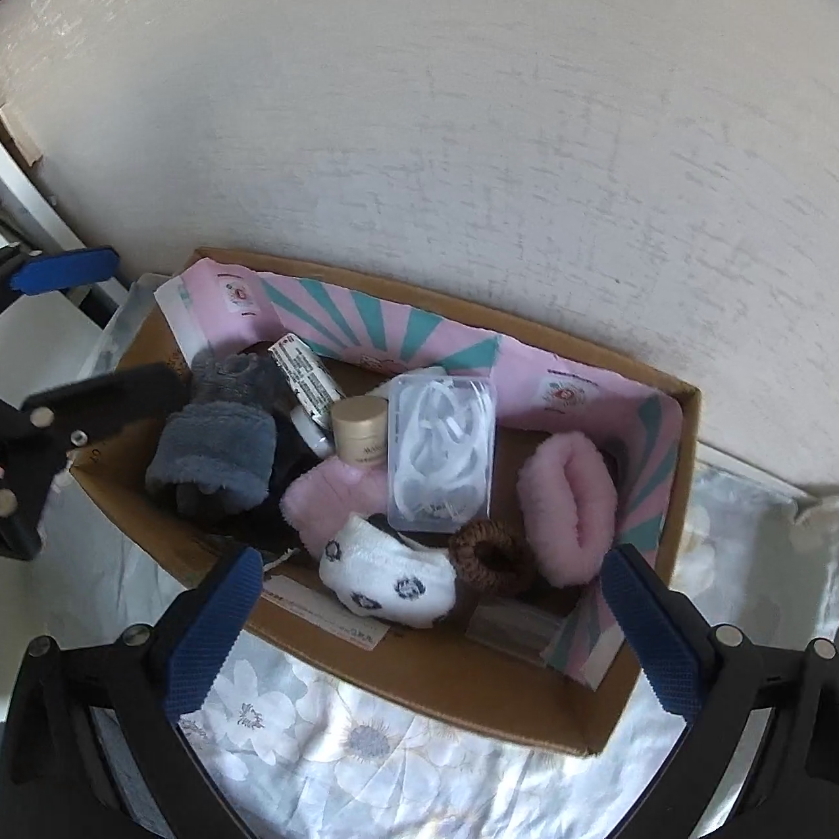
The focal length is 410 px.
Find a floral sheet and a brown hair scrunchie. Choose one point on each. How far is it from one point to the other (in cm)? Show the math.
Floral sheet: pixel (306, 754), depth ≈ 19.4 cm
Brown hair scrunchie: pixel (493, 558), depth ≈ 18.7 cm
Offset across the image ≈ 19.0 cm
Depth offset = 19.4 - 18.7 = 0.7 cm
Total distance = √(offset across the image² + depth offset²) = √(19.0² + 0.7²) = 19.0 cm
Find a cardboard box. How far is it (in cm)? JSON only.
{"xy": [437, 674], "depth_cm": 14.7}
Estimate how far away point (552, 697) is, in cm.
14.3
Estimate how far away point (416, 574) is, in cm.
17.6
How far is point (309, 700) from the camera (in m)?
0.214
